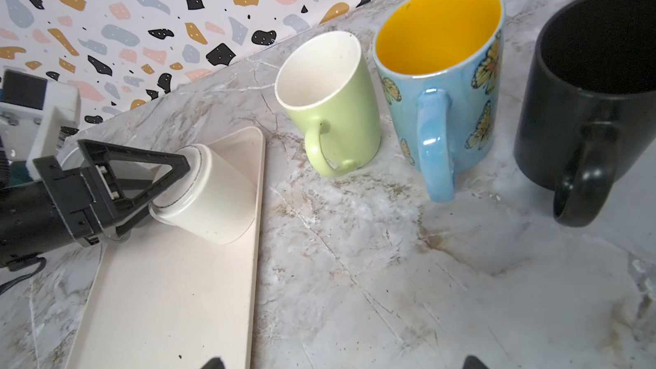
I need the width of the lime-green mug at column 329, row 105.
77 millimeters or so.
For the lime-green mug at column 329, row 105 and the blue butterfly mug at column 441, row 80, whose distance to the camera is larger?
The lime-green mug is further away.
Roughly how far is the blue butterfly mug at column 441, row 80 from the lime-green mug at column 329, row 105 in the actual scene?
It's about 86 millimeters.
